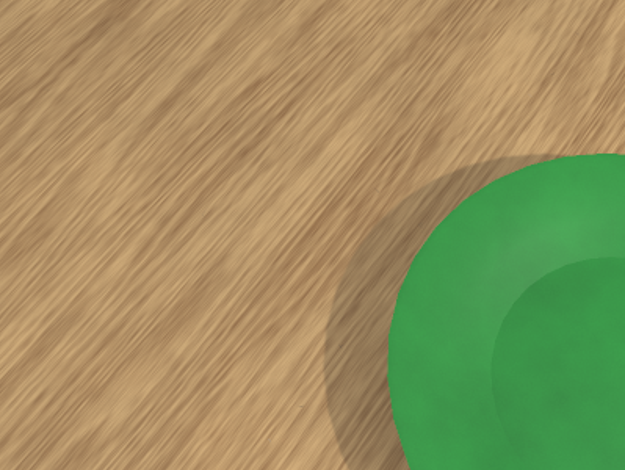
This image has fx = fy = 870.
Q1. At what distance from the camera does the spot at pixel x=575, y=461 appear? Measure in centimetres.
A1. 38.1 centimetres

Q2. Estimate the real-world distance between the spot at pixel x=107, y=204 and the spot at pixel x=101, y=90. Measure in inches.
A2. 2.9 inches

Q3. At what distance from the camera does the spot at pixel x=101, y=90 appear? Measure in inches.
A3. 19.1 inches

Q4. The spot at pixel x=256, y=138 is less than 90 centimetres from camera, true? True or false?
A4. true

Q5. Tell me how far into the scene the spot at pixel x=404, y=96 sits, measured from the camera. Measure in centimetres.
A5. 48.4 centimetres

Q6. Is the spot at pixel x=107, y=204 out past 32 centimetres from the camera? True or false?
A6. true

